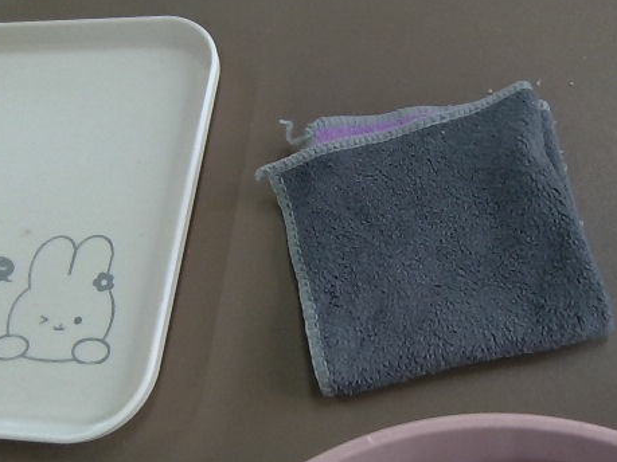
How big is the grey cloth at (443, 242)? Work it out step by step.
Real span: about 12.1 cm
Opposite edges: (298, 284), (573, 205)
Span in the image = sqrt((573 - 298)^2 + (284 - 205)^2) = 286 px
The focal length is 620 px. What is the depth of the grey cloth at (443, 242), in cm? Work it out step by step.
Distance from the camera = focal length * real span / span in the image = 620 * 12.1 / 286 = 26.2 cm
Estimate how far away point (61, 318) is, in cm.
28.9
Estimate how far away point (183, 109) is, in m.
0.319
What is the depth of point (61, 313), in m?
0.290
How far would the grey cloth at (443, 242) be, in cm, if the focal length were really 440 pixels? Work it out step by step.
Distance from the camera = focal length * real span / span in the image = 440 * 12.1 / 286 = 18.6 cm
